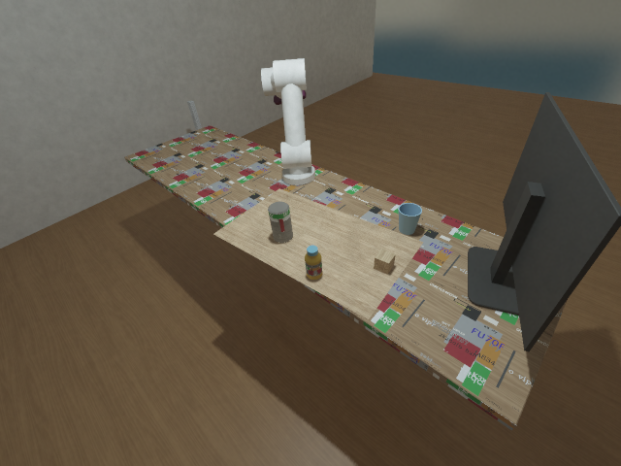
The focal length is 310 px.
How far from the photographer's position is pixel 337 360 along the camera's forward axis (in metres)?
1.444

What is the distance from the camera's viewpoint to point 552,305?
0.514 metres

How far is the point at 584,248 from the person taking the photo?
1.479ft

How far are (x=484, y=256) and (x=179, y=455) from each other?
4.321ft

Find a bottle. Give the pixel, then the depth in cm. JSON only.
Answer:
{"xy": [313, 263], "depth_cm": 82.9}

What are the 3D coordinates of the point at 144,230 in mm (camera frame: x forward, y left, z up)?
(2335, 1256, 18)

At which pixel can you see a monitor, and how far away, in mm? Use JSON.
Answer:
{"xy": [545, 228], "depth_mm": 599}

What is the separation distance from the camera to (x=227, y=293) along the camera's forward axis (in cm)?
180.2

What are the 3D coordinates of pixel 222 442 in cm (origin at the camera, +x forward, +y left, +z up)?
(122.0, 34.6, -82.5)

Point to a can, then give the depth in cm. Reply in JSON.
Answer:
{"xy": [280, 221], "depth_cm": 94.1}

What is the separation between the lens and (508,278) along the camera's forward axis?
814mm

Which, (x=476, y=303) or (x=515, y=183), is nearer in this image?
(x=476, y=303)

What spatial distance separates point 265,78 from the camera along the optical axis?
1.263 metres

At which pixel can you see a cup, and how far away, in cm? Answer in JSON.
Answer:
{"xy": [408, 221], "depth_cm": 94.7}

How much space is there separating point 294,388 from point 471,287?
0.918 metres

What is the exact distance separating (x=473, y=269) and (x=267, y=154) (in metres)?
1.052

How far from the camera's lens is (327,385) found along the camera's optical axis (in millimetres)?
1358

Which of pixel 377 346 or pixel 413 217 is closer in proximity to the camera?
pixel 413 217

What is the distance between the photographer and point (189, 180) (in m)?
1.372

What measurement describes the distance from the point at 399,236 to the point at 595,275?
1507mm

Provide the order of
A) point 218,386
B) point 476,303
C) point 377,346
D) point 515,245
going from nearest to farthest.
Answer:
point 515,245
point 476,303
point 218,386
point 377,346
